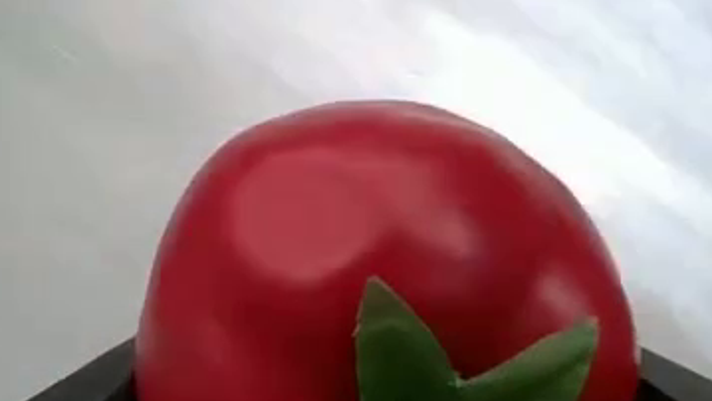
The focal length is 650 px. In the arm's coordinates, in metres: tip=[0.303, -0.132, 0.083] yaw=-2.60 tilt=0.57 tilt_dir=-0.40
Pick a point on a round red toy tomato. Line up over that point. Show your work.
Round red toy tomato: at (363, 304)
Going straight down, the gripper lands at: (373, 357)
Offset right in the image ≈ 0.010 m
Offset up in the image ≈ 0.009 m
Image right, in the arm's axes = (cos(yaw), sin(yaw)) = (cos(-2.60), sin(-2.60)) = (-0.857, -0.516)
Image up, in the arm's axes = (-sin(yaw), cos(yaw)) = (0.516, -0.857)
Move = offset right × image right + offset up × image up = 0.010 × (-0.857, -0.516) + 0.009 × (0.516, -0.857) = (-0.004, -0.013) m
New position = tip + move = (0.303, -0.132) + (-0.004, -0.013) = (0.299, -0.145) m
Distance to move = √((-0.004)² + (-0.013)²) = 0.014 m
Lined up before the move (within 0.02 m)? 0.014 < 0.02, so yes
